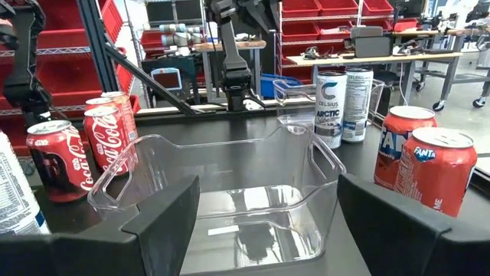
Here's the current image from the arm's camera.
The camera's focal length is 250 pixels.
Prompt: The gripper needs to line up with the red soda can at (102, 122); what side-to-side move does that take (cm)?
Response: 25.7 left

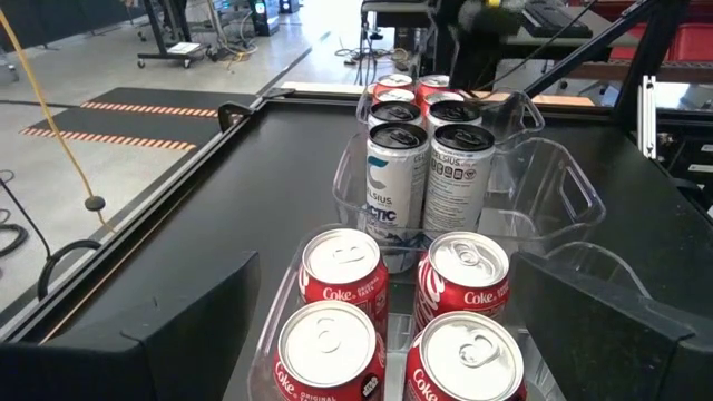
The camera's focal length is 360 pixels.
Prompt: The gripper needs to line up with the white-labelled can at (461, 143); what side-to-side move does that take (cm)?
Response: 7.8 right

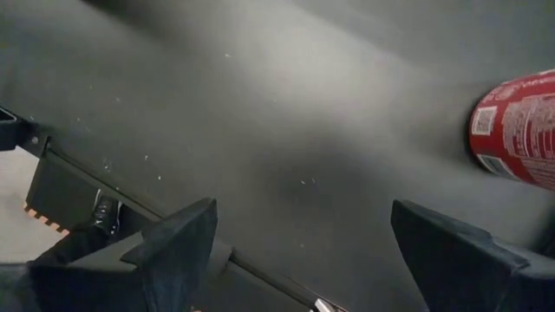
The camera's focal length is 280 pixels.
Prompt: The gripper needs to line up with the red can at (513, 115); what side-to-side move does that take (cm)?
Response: 11.1 right

